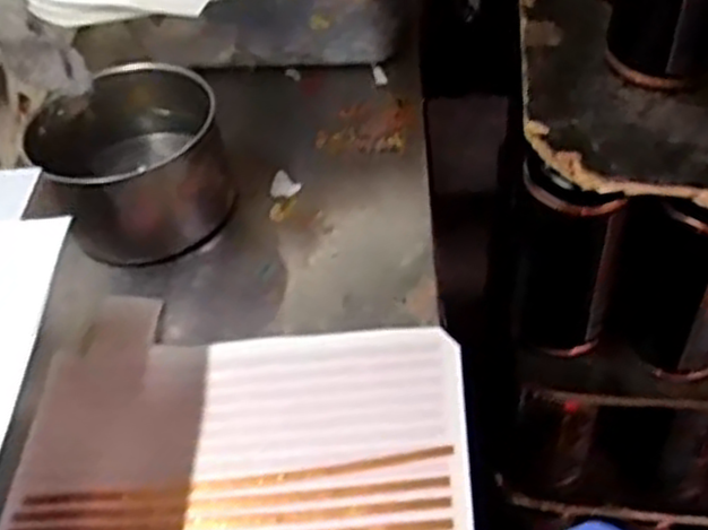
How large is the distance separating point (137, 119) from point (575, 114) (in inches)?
14.02

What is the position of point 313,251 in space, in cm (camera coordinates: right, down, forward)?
(-3.0, -1.0, 64.7)

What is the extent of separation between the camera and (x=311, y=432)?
1.760 feet

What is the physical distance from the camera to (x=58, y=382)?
578 mm

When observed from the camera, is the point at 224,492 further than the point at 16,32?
No

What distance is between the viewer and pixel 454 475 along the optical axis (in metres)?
0.50

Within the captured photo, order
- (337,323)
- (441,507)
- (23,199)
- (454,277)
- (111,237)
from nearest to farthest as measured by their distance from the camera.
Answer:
(441,507)
(23,199)
(337,323)
(111,237)
(454,277)

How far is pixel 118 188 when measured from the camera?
62.2cm

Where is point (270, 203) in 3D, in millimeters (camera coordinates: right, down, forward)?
(-68, -50, 711)

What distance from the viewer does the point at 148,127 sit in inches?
28.16

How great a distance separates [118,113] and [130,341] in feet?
0.68

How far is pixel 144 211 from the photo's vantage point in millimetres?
645

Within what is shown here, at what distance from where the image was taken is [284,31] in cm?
79.0

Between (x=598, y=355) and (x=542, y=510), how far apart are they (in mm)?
224

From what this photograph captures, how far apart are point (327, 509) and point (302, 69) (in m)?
0.46

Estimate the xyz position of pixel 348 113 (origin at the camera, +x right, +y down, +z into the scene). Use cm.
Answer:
(-0.4, -13.6, 76.9)

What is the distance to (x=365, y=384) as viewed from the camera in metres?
0.55

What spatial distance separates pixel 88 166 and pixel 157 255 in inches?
4.22

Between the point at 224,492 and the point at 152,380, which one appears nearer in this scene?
the point at 224,492

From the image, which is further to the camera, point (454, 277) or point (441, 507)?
point (454, 277)

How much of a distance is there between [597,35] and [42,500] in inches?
19.10

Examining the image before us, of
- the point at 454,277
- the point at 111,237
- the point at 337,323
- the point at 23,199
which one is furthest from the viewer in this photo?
the point at 454,277

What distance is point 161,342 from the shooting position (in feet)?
1.96
